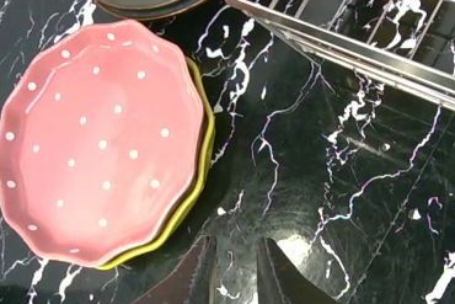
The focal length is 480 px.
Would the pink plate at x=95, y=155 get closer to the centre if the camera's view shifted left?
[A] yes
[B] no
[A] yes
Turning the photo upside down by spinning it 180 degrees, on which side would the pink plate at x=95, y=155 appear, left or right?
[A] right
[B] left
[A] right
